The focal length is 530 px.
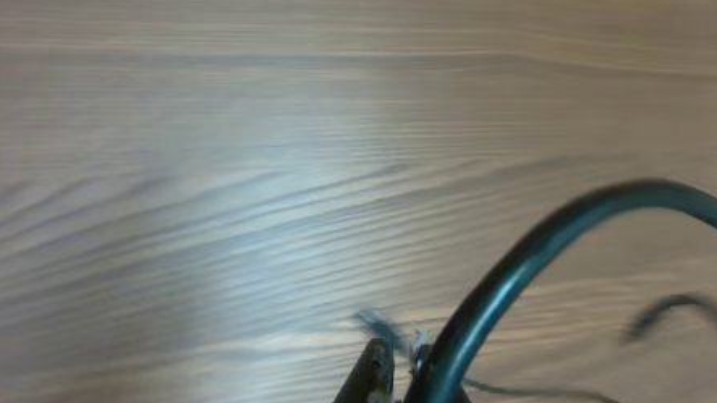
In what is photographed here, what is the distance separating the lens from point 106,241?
1.217ft

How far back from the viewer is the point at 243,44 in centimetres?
41.5

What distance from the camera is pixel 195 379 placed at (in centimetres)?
37.5

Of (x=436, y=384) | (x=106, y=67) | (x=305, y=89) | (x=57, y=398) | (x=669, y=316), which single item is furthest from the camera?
(x=669, y=316)

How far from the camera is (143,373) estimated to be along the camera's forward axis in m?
0.367

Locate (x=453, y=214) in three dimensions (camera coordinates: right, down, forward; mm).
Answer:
(83, 11, 448)

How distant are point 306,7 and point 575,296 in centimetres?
35.1

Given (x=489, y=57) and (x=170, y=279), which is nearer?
(x=170, y=279)

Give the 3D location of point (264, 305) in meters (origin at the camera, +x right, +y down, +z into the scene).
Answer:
(-0.067, 0.075, 0.394)

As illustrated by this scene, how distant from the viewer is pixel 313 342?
400 mm

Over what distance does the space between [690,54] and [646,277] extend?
0.273 m

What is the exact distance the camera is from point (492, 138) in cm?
47.0

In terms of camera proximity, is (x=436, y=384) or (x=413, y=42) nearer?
(x=436, y=384)

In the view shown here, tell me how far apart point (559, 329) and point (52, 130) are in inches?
16.88

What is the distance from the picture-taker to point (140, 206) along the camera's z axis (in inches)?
14.95

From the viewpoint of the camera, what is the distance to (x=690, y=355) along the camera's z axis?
504mm

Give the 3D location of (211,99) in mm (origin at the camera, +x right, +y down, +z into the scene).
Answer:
(-109, -76, 403)

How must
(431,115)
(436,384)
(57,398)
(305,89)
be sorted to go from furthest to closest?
1. (431,115)
2. (305,89)
3. (57,398)
4. (436,384)

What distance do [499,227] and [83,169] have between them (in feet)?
1.065

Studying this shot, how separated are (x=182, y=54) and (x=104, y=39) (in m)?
0.051

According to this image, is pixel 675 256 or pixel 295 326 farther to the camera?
pixel 675 256

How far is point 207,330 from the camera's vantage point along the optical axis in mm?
381

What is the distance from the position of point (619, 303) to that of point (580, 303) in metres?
0.047
